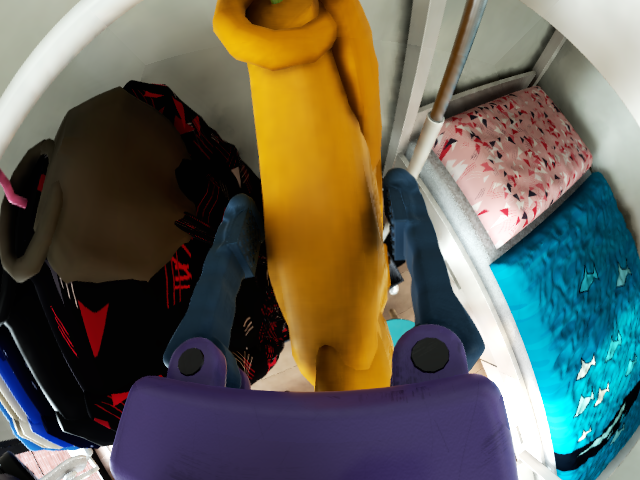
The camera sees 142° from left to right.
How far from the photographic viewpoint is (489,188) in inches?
28.88

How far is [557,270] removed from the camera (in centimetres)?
66.5

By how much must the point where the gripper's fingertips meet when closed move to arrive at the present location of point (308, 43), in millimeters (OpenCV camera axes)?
(-4, -58, -55)

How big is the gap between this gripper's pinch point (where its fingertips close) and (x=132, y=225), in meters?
0.170

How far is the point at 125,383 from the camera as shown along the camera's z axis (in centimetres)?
16.2

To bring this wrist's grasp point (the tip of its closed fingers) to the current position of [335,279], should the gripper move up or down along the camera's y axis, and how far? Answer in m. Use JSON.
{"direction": "down", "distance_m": 0.035}

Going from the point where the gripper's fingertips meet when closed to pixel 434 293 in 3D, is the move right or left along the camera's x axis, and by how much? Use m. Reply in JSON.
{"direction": "right", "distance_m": 0.033}

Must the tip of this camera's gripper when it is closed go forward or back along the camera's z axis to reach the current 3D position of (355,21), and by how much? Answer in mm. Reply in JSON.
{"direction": "back", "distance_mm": 45}

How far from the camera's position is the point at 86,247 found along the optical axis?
0.134 meters

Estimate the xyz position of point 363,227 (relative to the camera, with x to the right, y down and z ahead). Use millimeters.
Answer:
(19, -5, 110)

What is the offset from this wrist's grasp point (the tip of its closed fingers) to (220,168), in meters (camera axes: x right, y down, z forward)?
(-0.165, -0.100, 0.262)

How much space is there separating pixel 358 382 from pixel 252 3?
21.2cm

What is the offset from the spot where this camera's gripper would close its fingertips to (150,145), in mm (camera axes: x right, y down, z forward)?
(-168, -75, 72)

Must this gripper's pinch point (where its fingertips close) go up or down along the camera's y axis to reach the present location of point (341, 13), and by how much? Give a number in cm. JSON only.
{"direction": "up", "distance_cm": 8.3}

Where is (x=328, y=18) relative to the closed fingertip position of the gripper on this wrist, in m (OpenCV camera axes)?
(0.004, -0.079, -0.050)

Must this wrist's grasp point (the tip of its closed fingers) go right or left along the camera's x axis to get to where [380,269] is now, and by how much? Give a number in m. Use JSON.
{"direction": "right", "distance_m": 0.030}

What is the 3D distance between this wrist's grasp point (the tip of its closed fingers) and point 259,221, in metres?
0.034

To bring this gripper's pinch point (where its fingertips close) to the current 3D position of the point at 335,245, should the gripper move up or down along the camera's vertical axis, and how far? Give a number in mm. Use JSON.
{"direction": "down", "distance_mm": 20}

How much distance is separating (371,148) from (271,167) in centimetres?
8.0

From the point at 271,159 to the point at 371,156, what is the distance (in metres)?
0.087
